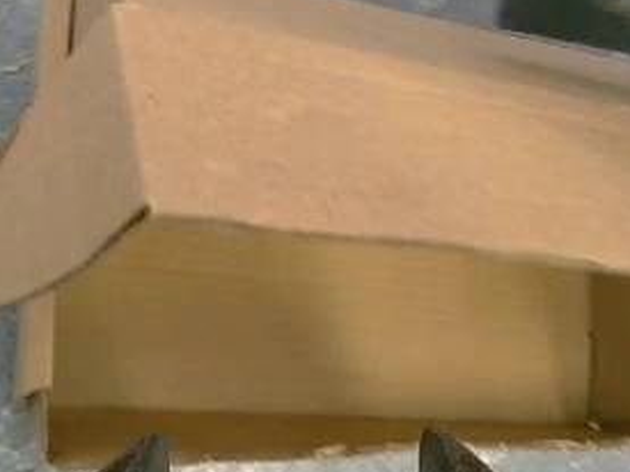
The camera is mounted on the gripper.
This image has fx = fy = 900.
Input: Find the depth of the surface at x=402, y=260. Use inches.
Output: From the viewpoint of this photo, the surface at x=402, y=260 is 10.5 in away.
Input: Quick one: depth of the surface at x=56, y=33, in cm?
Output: Measured from the camera, the surface at x=56, y=33 is 18.7 cm away.
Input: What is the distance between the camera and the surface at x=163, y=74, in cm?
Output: Looking through the camera, the surface at x=163, y=74 is about 10.4 cm away.
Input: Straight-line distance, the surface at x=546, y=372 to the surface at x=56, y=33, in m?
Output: Measured point to point, the surface at x=546, y=372 and the surface at x=56, y=33 are 0.175 m apart.
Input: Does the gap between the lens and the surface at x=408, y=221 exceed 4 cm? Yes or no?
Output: Yes
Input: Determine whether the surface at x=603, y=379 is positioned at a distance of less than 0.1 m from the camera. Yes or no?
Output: No
